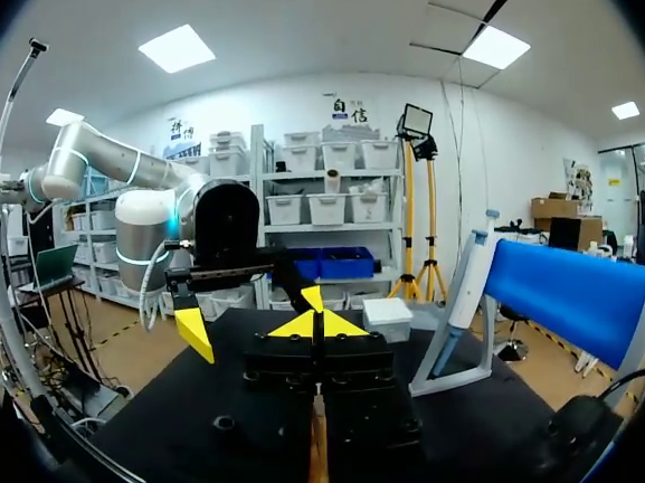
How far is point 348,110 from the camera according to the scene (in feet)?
7.187

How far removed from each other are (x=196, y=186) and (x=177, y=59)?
2305 mm

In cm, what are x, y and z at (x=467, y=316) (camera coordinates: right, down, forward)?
(17.4, 9.3, 23.5)

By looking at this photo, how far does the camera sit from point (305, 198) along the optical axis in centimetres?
202.1

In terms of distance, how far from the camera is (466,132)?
2154mm

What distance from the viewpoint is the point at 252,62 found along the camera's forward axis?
1.822 metres

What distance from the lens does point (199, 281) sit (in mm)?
202

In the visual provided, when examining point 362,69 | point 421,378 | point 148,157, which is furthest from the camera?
point 362,69

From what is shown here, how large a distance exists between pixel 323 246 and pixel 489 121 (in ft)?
8.491

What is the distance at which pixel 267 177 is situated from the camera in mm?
1779

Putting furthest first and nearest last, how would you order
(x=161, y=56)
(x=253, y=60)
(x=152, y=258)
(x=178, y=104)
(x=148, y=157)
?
(x=178, y=104)
(x=253, y=60)
(x=161, y=56)
(x=148, y=157)
(x=152, y=258)

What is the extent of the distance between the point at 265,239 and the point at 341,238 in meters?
0.798

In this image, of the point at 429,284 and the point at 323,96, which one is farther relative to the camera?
the point at 323,96

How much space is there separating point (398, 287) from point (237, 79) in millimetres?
2750

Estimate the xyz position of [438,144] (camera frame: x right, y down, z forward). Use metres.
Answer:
(1.270, -1.032, 2.185)

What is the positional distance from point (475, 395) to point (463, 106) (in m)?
2.977

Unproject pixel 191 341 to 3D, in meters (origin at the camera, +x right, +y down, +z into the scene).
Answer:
(-0.091, 0.071, 0.136)

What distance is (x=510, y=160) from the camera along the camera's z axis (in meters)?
2.153

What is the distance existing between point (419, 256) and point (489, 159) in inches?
58.80

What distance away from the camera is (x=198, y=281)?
202 mm

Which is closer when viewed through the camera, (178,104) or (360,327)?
(360,327)

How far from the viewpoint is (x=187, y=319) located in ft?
0.455

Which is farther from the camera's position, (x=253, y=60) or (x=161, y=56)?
(x=253, y=60)
